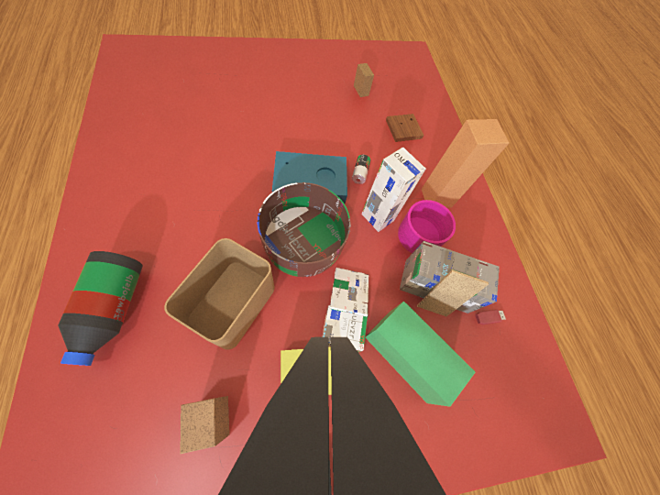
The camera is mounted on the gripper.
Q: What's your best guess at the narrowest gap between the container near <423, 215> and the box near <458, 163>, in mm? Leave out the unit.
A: 21
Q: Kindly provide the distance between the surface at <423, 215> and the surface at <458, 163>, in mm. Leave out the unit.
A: 113
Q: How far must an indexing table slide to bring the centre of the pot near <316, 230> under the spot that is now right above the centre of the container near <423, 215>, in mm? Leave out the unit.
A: 205
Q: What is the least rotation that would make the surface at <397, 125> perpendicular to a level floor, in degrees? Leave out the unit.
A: 89
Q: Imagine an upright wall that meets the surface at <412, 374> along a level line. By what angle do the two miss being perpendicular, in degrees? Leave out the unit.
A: 89
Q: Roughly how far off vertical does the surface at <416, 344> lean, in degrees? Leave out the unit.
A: 90
